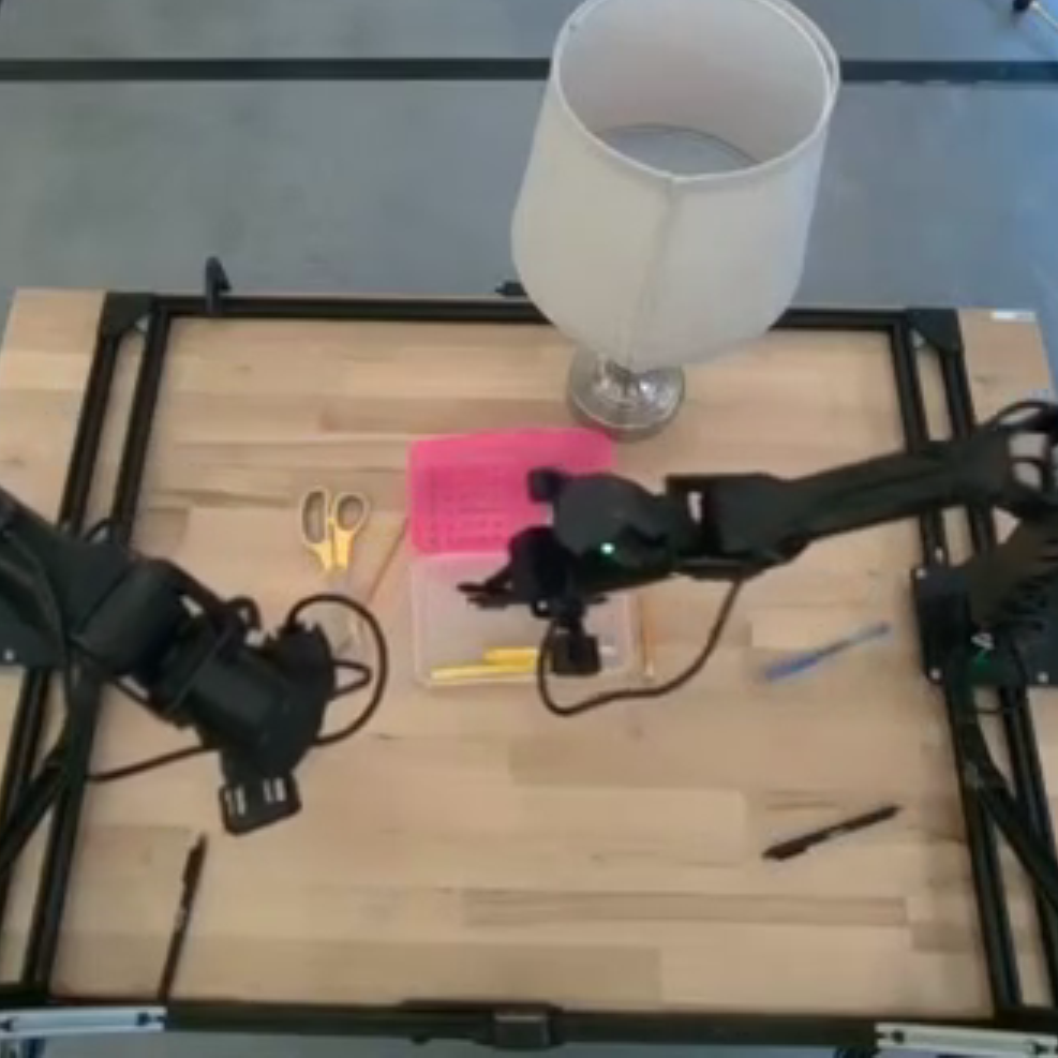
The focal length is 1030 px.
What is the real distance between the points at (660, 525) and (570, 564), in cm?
9.2
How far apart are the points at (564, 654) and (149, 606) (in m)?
0.356
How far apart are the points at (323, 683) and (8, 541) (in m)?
0.235
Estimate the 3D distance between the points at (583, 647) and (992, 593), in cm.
36.8
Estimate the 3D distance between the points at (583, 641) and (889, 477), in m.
0.287
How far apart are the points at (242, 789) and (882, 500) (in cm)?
49.7
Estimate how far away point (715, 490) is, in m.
0.795
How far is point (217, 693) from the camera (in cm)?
63.8
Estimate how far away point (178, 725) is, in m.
0.717
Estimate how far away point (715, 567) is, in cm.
77.8
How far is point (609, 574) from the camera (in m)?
0.842
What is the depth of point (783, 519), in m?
0.758
